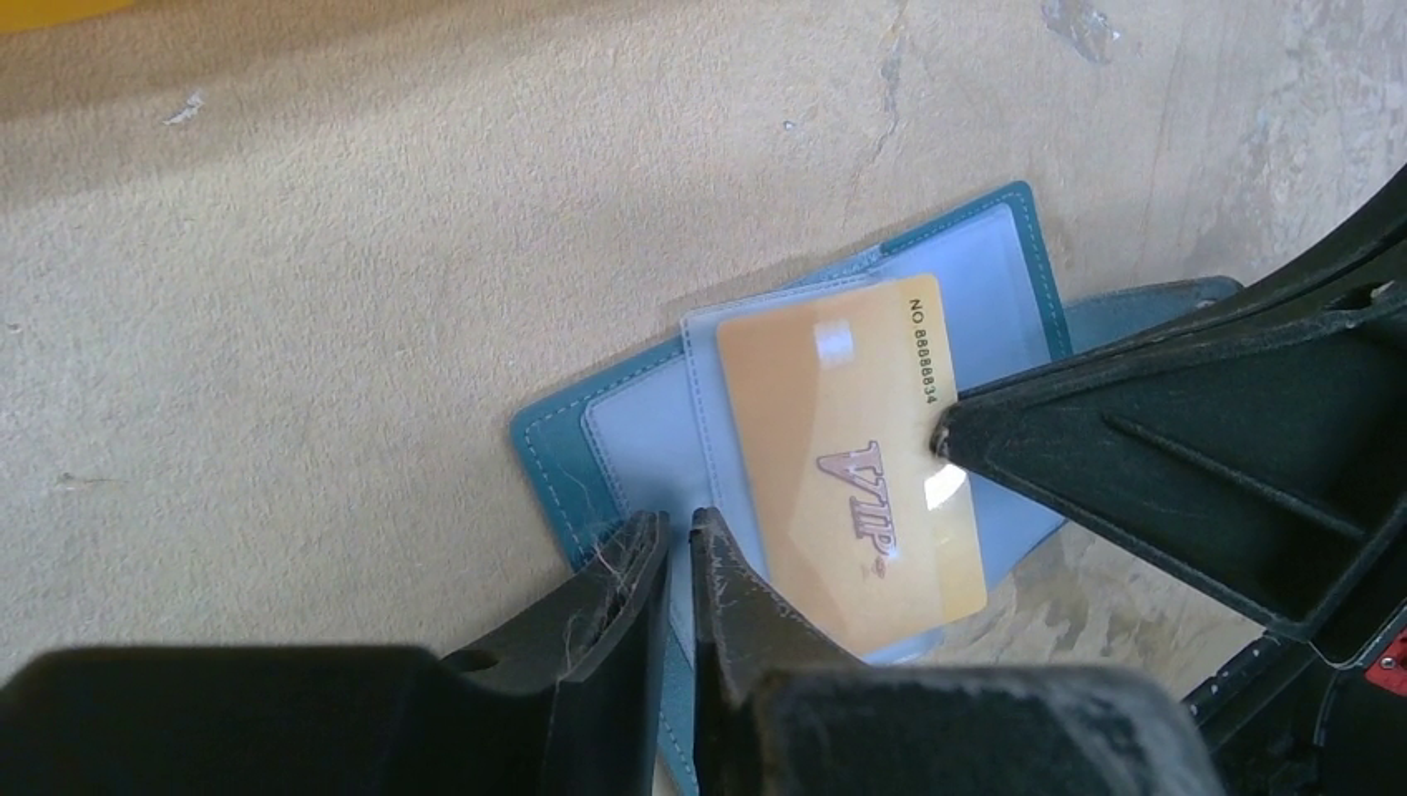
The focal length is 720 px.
What length does the gold card @ <837, 364> have? Measure in centimetres. Format: JSON
=> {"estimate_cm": 8.3}
To grasp the gold card @ <837, 364>, what opening width is needed? Measure in centimetres. Format: JSON
=> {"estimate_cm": 4.4}
Tell me how far into the scene the gold card @ <837, 364> sits, measured from the camera. Measure in centimetres. Format: JSON
=> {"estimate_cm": 16.1}
